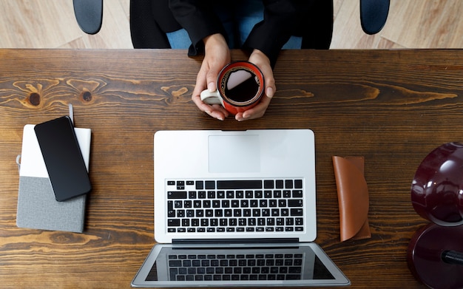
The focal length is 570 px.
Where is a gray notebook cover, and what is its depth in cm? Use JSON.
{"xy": [43, 191], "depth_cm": 114.2}
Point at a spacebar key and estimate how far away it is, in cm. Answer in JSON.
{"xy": [239, 184], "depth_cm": 114.8}
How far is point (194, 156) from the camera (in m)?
1.153
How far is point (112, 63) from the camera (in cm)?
117.2
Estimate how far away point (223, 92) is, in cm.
102.7
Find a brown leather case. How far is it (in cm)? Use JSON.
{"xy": [352, 197], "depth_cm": 115.0}
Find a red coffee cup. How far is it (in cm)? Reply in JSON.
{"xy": [237, 87], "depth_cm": 103.3}
